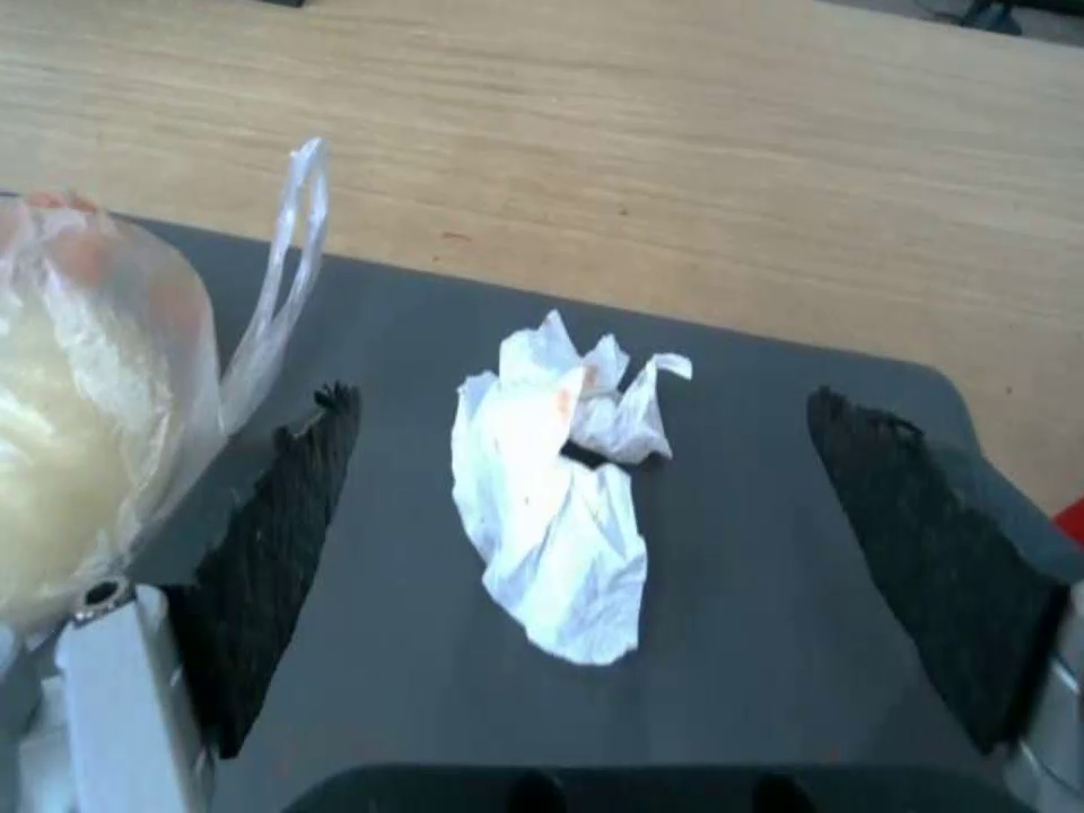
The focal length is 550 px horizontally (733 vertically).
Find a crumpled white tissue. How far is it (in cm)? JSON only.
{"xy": [560, 498], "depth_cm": 16.2}
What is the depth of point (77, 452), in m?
0.13
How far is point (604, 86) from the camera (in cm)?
30.7
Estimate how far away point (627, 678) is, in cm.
16.3
